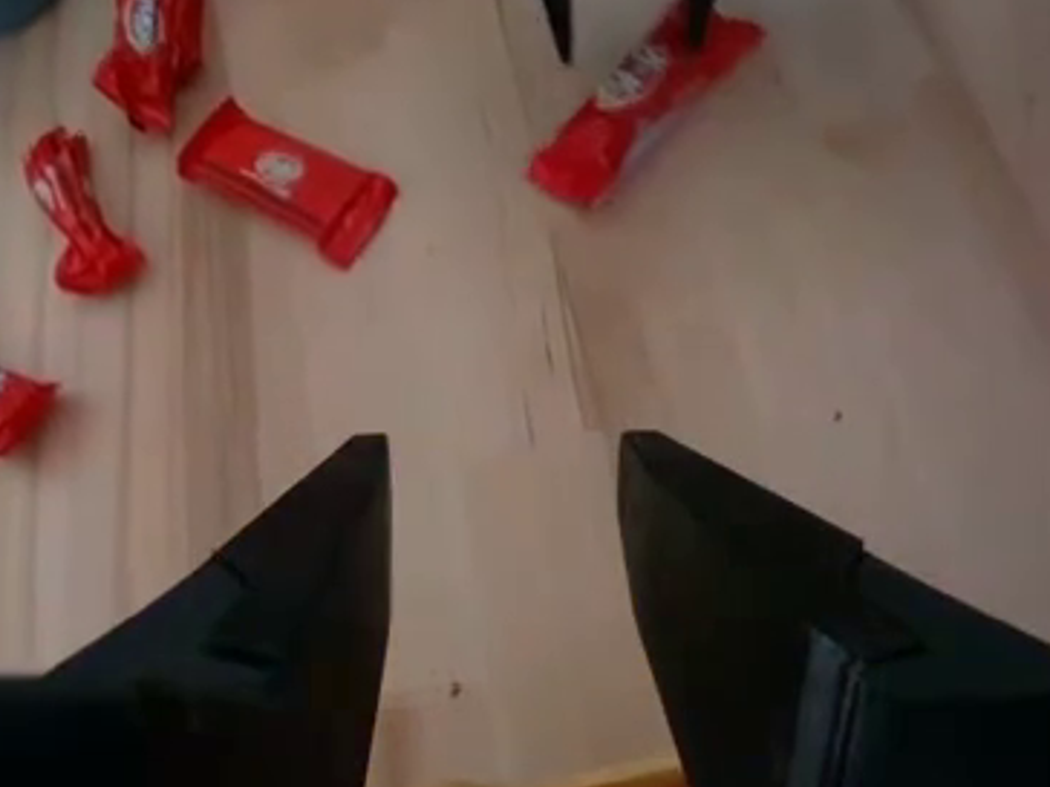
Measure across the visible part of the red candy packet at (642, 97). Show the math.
Actual span ≈ 8.8 cm
Edges: (548, 192), (722, 19)
Span in pixels = sqrt((722 - 548)^2 + (192 - 19)^2) = 245 px
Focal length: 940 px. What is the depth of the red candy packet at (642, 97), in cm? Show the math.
Depth = focal length * actual span / span in pixels = 940 * 8.8 / 245 = 33.8 cm
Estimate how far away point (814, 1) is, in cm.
32.7
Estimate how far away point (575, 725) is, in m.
0.250
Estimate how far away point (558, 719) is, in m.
0.252
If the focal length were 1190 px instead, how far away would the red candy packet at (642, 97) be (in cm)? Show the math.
Depth = focal length * actual span / span in pixels = 1190 * 8.8 / 245 = 42.7 cm
